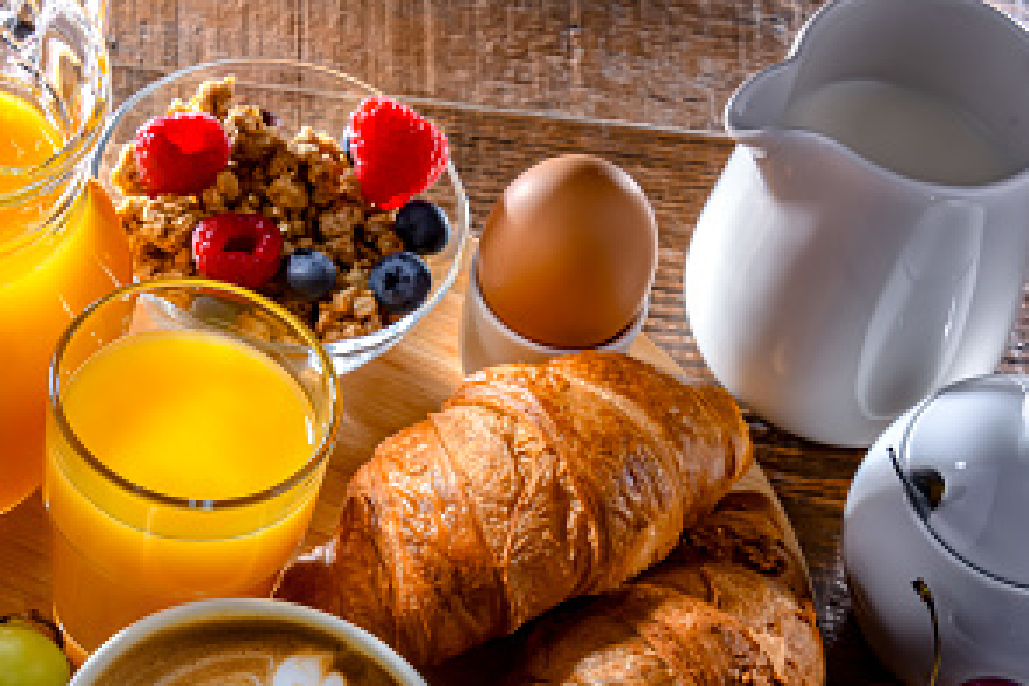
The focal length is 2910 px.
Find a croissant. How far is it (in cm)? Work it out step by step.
Position in the image: (523, 502)
Edge pixels: (278, 596), (733, 404)
Span in the image = sqrt((733 - 278)**2 + (596 - 404)**2) = 494 px
Physical span ~ 12.2 cm
Depth = focal length * physical span / span in the image = 2910 * 12.2 / 494 = 71.9 cm
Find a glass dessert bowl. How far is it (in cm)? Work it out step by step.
Position in the image: (295, 201)
Edge pixels: (124, 103), (449, 288)
Span in the image = sqrt((449 - 124)**2 + (288 - 103)**2) = 374 px
Physical span ~ 10.0 cm
Depth = focal length * physical span / span in the image = 2910 * 10.0 / 374 = 77.8 cm
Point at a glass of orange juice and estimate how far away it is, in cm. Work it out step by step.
Position in the image: (180, 449)
Edge pixels: (89, 652), (250, 292)
Span in the image = sqrt((250 - 89)**2 + (652 - 292)**2) = 394 px
Physical span ~ 9.5 cm
Depth = focal length * physical span / span in the image = 2910 * 9.5 / 394 = 70.2 cm
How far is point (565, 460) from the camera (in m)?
0.716
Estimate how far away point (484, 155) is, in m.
0.849
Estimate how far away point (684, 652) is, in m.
0.704
